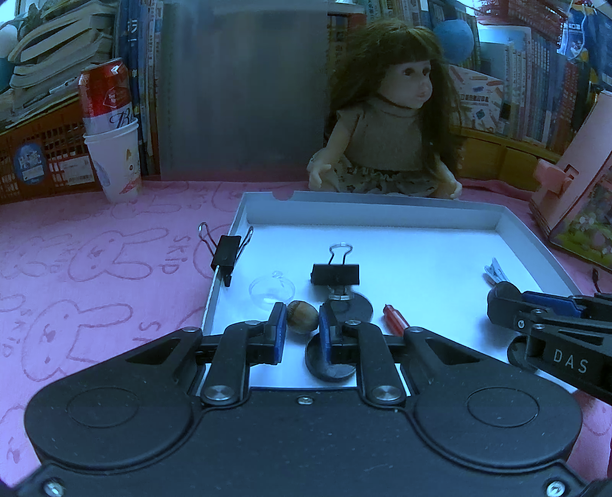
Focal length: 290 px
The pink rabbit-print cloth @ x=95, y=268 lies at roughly 0.214 m from the camera.
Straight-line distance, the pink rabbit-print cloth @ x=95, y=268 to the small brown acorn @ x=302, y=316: 0.203 m.
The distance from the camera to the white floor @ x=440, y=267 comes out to 0.239 m.
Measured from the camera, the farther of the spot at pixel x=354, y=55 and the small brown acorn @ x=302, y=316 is the spot at pixel x=354, y=55.
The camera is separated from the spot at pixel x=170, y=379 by 0.061 m.
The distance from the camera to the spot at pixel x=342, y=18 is 0.293 m.
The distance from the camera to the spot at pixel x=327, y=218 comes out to 0.280 m.
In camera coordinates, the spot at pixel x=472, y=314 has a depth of 0.195 m.
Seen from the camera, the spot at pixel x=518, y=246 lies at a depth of 0.257 m.
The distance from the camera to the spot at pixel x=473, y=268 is 0.241 m.
